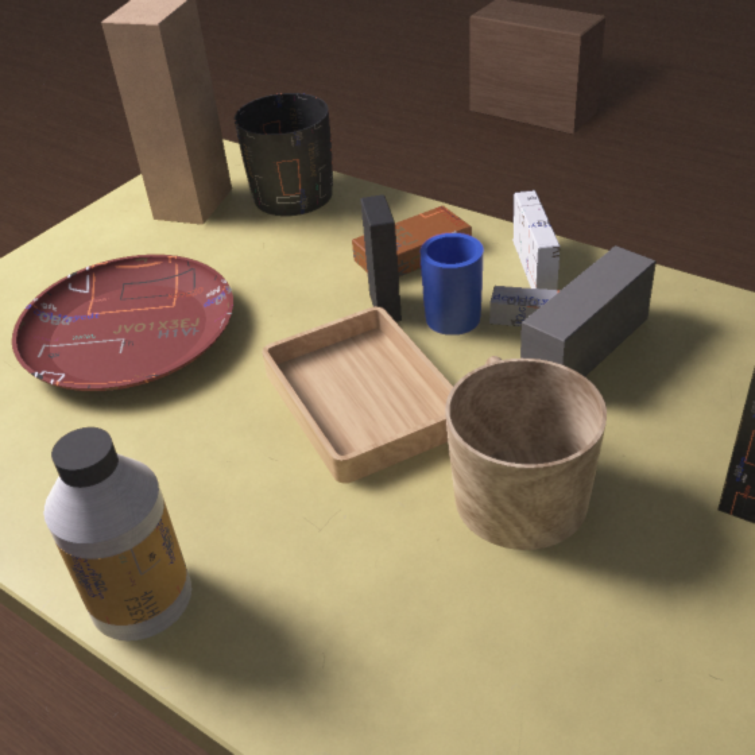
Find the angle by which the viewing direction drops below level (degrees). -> roughly 41°
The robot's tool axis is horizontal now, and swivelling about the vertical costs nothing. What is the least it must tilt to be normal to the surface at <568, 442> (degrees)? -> roughly 3°
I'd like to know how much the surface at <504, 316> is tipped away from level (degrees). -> roughly 90°
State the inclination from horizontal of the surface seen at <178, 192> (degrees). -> roughly 90°
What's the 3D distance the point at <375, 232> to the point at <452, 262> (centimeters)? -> roughly 7.4 cm
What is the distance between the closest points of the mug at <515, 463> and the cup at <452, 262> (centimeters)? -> roughly 9.4 cm
